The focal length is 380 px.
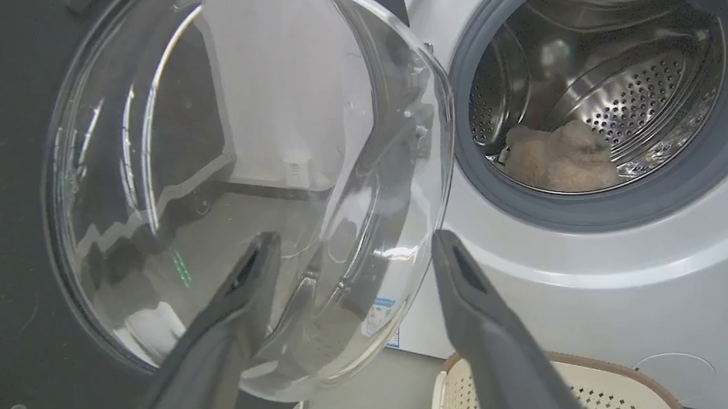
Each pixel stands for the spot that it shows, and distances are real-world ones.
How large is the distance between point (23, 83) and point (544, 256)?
561 mm

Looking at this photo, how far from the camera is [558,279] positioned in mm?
531

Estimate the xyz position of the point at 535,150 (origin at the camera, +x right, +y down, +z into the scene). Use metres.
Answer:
(0.309, -0.097, 0.692)

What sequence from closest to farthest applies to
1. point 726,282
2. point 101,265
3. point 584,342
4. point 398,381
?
point 101,265 < point 726,282 < point 584,342 < point 398,381

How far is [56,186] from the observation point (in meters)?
0.171

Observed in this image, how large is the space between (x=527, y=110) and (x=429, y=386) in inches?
22.97

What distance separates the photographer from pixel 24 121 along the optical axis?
159mm

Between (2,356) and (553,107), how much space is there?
867 millimetres

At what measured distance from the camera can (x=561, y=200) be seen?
544 mm

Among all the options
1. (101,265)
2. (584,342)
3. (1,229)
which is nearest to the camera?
(1,229)

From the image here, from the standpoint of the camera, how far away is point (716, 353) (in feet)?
1.647

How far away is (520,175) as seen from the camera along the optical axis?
27.97 inches

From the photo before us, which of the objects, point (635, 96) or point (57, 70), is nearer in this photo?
point (57, 70)

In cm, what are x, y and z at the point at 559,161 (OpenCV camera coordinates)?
(32.3, -6.9, 63.2)

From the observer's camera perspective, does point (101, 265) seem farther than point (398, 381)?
No

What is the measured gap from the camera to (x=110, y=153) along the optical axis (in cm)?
18.2

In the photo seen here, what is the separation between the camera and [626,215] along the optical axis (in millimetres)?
476

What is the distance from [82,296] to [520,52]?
80.6 cm

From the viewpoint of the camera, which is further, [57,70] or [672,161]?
[672,161]

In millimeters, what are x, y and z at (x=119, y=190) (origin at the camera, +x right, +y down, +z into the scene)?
(-121, -7, 186)

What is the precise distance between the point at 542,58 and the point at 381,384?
2.260ft

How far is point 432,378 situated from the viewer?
0.664 m

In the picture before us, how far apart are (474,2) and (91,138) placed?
399mm
